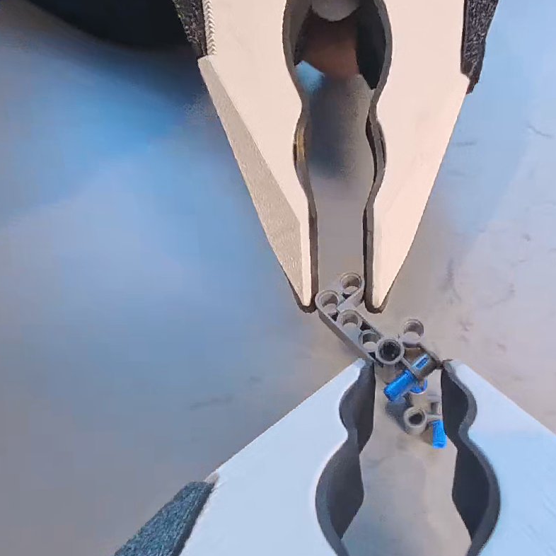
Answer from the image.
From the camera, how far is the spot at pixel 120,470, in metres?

Approximately 0.193 metres.

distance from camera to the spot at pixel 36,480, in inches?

The camera is 7.8 inches from the spot at pixel 36,480.

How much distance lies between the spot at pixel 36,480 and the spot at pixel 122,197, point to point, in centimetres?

roughly 11.8 centimetres

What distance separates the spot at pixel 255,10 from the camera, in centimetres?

The spot at pixel 255,10 sits about 16.5 centimetres away.

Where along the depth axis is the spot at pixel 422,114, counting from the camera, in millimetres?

I'd say 161 millimetres.

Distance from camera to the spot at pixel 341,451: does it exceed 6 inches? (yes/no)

no

